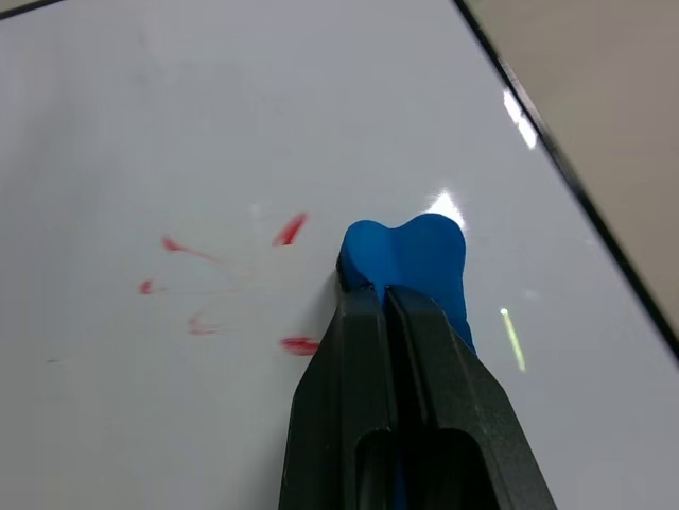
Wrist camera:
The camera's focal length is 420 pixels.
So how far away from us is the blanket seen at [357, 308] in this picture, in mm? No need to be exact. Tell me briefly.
I can't find the blanket in this picture.
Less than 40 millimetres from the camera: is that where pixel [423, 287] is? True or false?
False
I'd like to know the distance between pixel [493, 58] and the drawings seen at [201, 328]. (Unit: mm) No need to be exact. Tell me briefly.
Around 137 millimetres, point to point.
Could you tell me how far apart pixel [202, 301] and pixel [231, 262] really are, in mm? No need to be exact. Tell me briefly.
About 14 millimetres apart.
